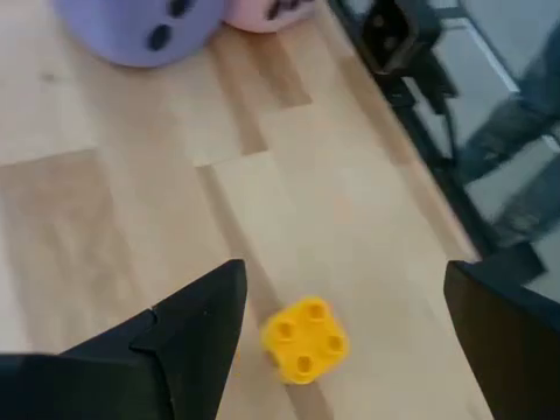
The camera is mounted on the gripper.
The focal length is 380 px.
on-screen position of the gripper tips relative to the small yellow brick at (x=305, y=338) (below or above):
Above.
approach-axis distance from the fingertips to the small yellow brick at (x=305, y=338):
3.9 cm.
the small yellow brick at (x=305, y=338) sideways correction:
Left: 1.6 cm.
